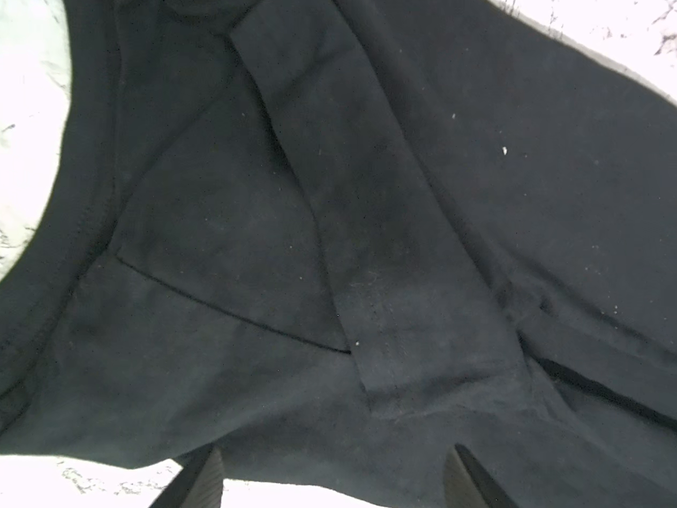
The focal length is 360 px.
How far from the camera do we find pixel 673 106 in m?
0.187

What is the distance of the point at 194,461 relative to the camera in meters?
0.086

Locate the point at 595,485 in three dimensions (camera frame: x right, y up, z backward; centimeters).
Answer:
(14.2, -12.0, -20.2)

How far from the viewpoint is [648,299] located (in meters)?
0.198

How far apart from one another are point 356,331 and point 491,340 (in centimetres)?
5.5

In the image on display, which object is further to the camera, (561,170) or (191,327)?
(561,170)

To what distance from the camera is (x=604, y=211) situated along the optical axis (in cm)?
18.8

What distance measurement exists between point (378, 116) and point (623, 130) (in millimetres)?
130

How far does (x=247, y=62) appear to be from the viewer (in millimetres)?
145

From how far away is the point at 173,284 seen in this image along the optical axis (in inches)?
6.09

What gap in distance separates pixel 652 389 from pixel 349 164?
20.6 cm

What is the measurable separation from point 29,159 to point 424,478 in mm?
233

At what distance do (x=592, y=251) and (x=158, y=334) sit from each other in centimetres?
21.5

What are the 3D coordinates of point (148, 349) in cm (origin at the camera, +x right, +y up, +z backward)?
(-8.5, -4.0, -15.7)

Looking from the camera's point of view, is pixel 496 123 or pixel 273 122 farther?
pixel 496 123

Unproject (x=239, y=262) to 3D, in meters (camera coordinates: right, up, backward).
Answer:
(-0.045, -0.004, -0.160)

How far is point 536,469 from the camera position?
19.9 centimetres

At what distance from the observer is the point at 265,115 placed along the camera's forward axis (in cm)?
15.1

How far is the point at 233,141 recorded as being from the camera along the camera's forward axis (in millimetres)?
151

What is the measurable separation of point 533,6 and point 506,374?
158 mm

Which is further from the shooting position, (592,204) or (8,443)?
(592,204)
